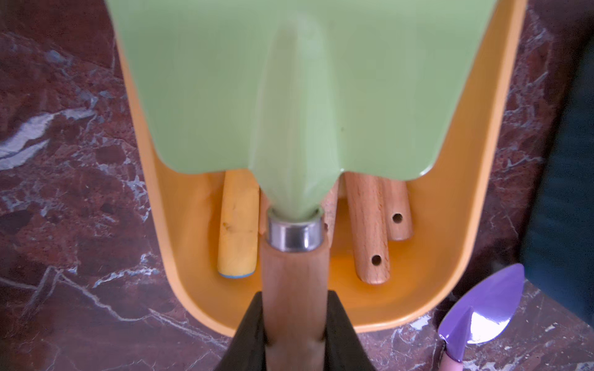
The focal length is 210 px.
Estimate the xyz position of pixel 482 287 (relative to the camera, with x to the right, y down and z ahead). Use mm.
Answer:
(173, 90, 192)

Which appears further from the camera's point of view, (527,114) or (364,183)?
(527,114)

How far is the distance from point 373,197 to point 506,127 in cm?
14.0

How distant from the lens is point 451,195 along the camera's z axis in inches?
4.77

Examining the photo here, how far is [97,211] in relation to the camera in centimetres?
16.0

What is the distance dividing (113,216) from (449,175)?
9.34 inches

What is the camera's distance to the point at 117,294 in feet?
0.585

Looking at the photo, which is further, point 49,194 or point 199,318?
point 49,194

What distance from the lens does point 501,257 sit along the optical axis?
0.203m

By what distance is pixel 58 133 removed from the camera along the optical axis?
0.473 ft

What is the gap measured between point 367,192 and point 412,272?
0.059 metres

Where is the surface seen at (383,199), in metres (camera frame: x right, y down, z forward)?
(0.060, 0.009, 0.142)

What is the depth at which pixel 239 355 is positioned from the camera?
61 millimetres

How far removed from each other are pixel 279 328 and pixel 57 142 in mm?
194

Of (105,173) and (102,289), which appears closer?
(105,173)

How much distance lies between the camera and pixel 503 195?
0.186 m

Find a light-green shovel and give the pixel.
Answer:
(295, 96)

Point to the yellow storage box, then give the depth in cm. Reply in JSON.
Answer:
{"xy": [466, 224], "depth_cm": 11.4}

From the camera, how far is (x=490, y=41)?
97 mm
